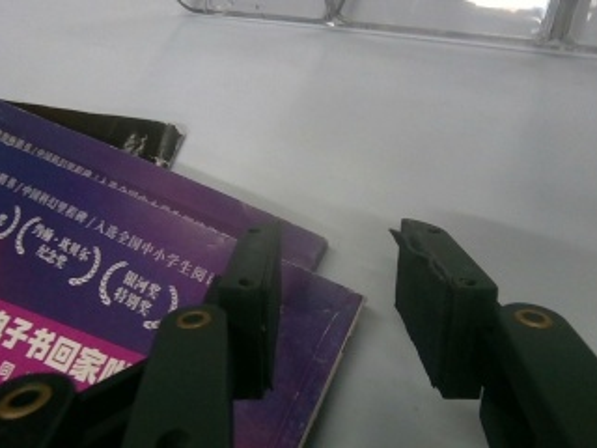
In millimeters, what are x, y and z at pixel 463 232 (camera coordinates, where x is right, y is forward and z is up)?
(48, 117, -2)

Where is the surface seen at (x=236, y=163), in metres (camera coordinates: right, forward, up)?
(-0.023, 0.149, 0.022)

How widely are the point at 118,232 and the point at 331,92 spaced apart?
88mm

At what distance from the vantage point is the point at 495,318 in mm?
67

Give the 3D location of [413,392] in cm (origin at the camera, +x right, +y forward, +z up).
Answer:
(3.0, 10.5, -4.4)

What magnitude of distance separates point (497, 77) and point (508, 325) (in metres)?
0.100

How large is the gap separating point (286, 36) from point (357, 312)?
0.118 metres

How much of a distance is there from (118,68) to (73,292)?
0.372ft

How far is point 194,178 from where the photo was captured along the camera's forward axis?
0.151 metres

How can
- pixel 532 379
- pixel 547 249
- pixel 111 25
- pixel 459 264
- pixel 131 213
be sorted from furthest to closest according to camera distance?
pixel 111 25
pixel 131 213
pixel 547 249
pixel 459 264
pixel 532 379

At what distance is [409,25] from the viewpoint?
148 millimetres

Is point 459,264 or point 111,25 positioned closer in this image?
point 459,264

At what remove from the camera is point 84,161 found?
0.514 feet

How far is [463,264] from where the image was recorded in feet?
0.244

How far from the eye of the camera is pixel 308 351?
11.0cm

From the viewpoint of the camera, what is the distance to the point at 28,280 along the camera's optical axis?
0.435 ft

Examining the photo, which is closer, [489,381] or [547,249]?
[489,381]

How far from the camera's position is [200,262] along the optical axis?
0.350 ft

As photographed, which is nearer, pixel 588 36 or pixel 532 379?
pixel 532 379

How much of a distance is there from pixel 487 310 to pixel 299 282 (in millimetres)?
44

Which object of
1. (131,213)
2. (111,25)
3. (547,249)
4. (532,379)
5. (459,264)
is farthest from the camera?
(111,25)

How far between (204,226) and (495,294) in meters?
0.087

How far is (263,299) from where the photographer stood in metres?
0.072
